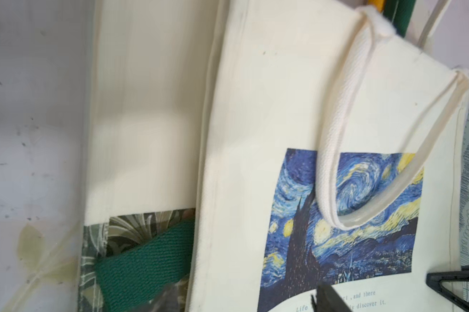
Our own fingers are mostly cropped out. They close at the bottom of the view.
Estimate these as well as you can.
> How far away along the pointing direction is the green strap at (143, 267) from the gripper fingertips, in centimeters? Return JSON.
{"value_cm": 3.8}
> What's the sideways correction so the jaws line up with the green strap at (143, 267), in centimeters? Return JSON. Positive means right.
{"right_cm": -6.1}
